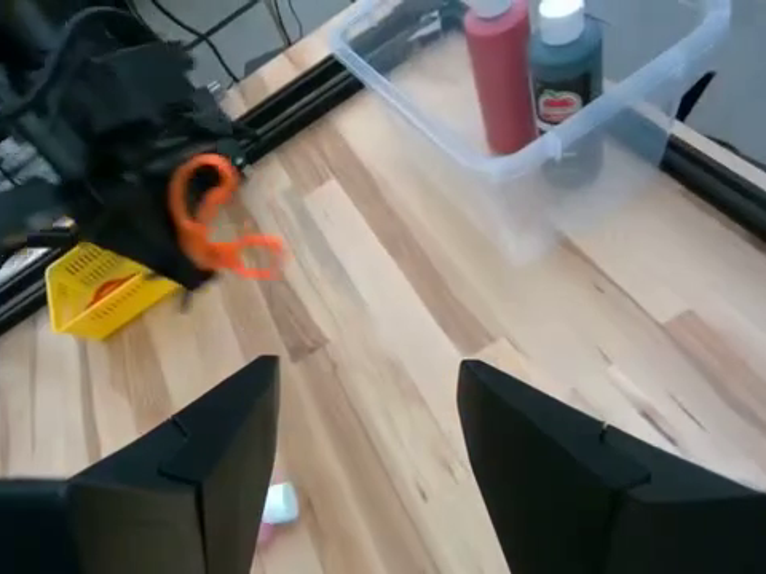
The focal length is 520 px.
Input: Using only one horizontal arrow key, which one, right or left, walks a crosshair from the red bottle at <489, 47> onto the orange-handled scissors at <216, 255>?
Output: left
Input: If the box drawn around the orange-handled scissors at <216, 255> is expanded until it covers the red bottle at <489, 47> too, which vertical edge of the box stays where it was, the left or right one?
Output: left
